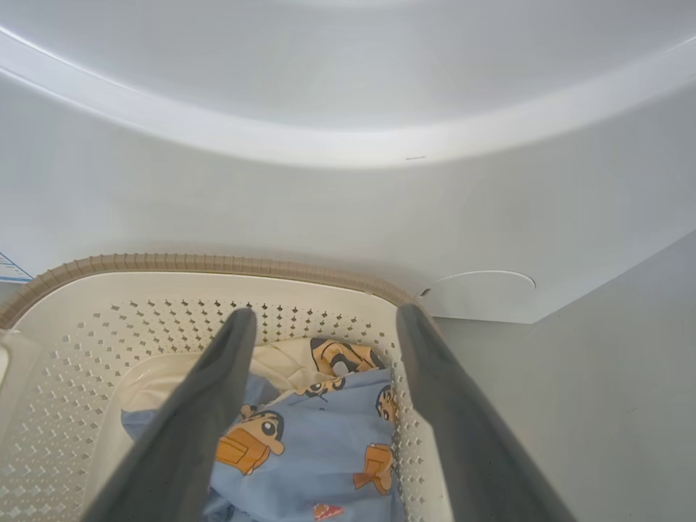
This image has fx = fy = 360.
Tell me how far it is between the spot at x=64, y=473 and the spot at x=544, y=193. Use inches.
14.3 inches
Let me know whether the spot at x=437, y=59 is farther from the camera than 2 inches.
yes
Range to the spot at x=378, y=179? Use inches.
7.7 inches
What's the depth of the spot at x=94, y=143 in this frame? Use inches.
6.5 inches
